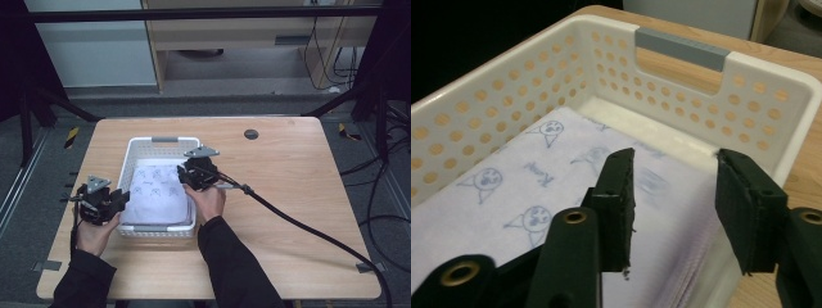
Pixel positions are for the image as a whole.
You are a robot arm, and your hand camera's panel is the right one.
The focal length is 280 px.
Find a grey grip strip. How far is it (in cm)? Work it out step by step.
Location: (682, 48)
Endpoints: (678, 58), (684, 37)
Span in the image = √((684 - 678)² + (58 - 37)²) = 22 px
True span ≈ 1.6 cm
Depth = focal length · true span / span in the image = 280 · 1.6 / 22 = 20.4 cm
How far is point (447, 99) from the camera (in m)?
0.183
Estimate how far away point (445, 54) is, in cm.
75.0
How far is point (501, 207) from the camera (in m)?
0.183
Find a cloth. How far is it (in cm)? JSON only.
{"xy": [510, 186], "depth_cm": 19.2}
